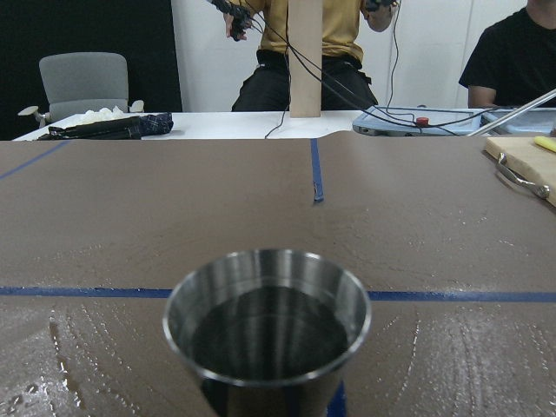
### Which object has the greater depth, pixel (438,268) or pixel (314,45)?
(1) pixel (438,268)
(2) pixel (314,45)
(2) pixel (314,45)

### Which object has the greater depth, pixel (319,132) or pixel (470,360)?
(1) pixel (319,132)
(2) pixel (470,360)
(1) pixel (319,132)

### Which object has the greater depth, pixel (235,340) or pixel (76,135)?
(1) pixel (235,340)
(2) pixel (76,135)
(2) pixel (76,135)

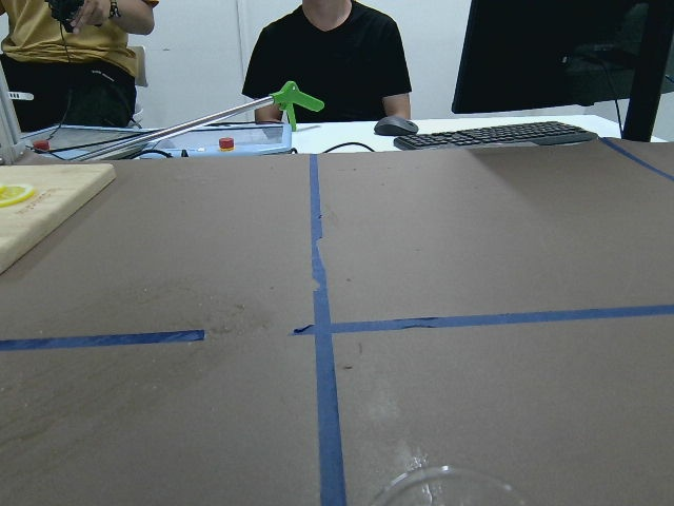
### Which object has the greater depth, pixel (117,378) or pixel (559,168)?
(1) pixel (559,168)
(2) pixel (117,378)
(1) pixel (559,168)

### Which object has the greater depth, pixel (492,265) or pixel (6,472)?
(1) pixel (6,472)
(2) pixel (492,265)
(2) pixel (492,265)

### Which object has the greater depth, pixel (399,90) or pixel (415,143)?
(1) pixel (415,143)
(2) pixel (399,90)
(2) pixel (399,90)

